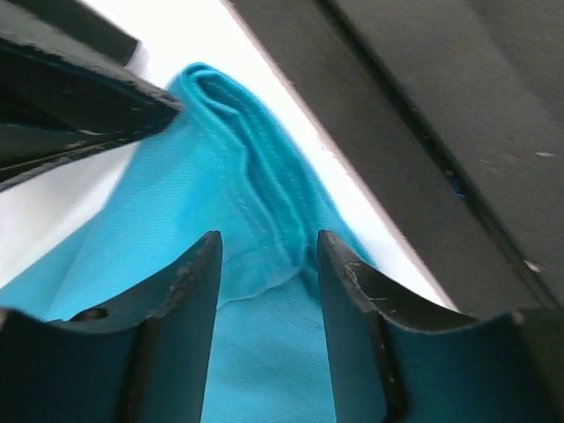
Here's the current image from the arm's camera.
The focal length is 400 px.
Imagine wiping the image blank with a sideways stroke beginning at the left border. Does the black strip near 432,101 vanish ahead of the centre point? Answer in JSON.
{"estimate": "no"}
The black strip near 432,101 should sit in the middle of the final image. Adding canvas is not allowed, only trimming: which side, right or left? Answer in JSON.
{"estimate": "left"}
